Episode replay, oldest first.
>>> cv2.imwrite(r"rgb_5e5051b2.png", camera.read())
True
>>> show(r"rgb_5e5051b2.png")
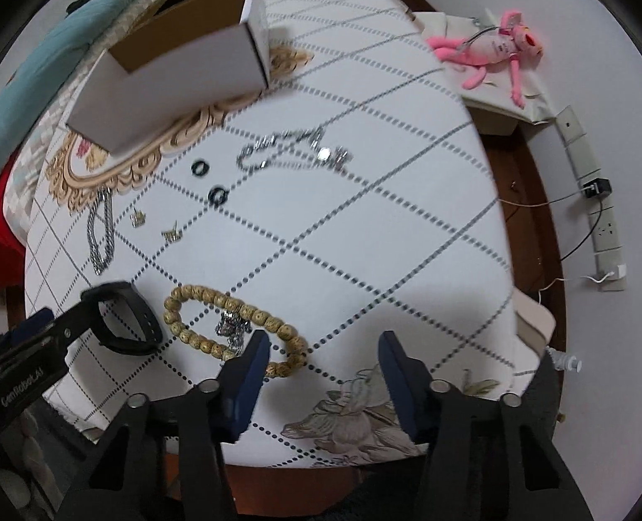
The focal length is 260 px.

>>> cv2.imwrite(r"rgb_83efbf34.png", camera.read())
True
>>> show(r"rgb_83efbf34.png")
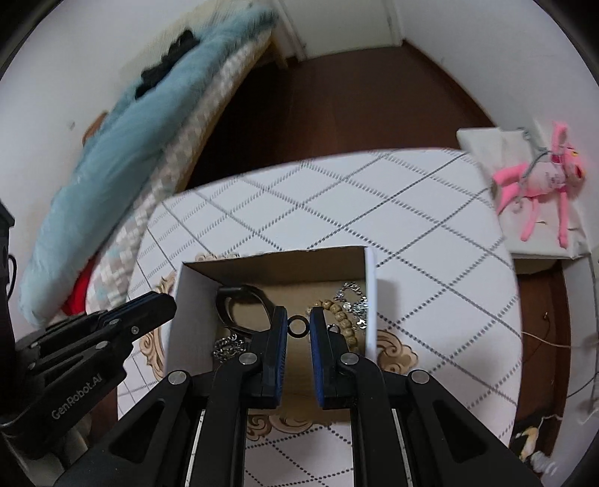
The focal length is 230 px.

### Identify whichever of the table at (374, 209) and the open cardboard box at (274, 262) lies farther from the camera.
The table.

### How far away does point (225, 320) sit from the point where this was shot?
227 mm.

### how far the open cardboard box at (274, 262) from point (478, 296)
191 mm.

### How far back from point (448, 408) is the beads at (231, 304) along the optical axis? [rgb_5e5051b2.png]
81 mm.

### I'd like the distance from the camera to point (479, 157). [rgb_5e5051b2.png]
142 mm.

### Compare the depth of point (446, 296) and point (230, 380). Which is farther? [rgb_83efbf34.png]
Point (446, 296).

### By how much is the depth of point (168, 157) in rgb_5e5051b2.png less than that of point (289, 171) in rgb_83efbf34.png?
136 mm.

